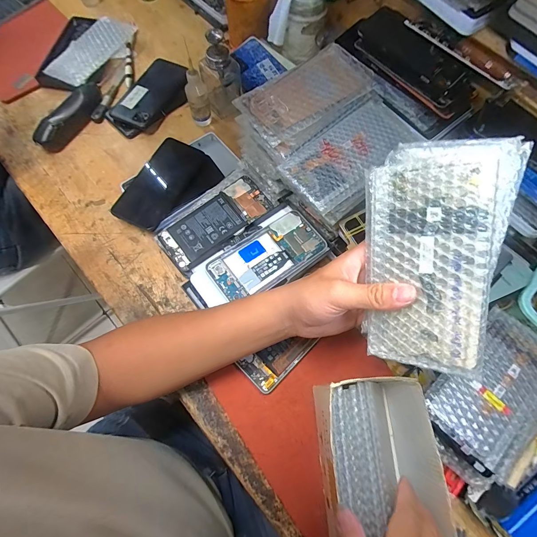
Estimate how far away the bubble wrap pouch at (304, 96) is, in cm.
41.0
